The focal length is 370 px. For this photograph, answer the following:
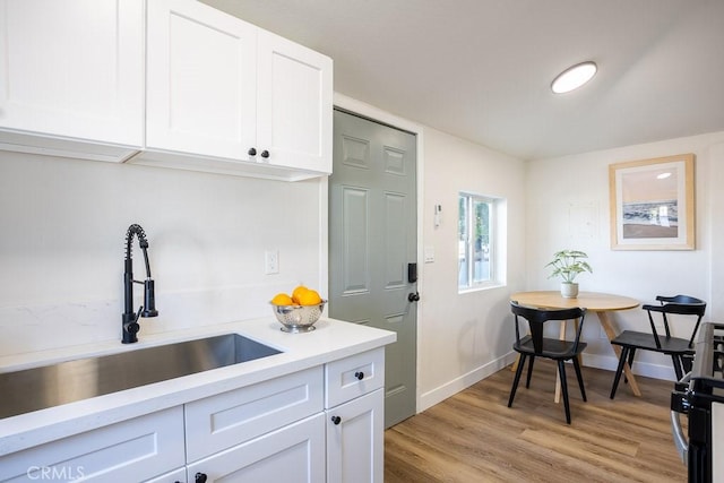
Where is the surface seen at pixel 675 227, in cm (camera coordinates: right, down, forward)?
(271, -12, 321)

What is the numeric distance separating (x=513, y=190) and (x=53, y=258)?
147 inches

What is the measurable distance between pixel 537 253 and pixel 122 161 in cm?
387

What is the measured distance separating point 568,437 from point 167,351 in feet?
7.89

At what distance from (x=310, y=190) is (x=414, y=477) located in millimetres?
1623

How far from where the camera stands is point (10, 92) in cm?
95

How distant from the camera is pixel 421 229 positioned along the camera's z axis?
2701mm

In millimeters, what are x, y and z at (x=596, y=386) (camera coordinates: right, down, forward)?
(2002, 1235, 3166)

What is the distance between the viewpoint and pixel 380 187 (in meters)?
2.39

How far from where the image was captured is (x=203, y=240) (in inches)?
62.4

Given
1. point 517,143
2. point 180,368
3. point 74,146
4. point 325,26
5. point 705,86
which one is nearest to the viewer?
point 74,146

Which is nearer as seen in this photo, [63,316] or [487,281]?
[63,316]

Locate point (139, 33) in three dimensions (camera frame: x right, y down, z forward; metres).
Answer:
(-0.68, -0.64, 1.13)

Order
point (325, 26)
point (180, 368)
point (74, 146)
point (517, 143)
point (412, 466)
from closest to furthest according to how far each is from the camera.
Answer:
1. point (74, 146)
2. point (180, 368)
3. point (325, 26)
4. point (412, 466)
5. point (517, 143)

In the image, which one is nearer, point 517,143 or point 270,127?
point 270,127

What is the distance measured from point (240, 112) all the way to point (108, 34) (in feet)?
1.40

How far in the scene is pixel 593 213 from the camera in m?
3.66

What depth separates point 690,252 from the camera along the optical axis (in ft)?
10.4

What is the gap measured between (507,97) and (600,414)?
7.71 ft

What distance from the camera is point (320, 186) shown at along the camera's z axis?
202cm

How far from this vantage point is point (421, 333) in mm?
2699

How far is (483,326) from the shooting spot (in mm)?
3387

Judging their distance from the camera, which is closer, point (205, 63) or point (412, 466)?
point (205, 63)
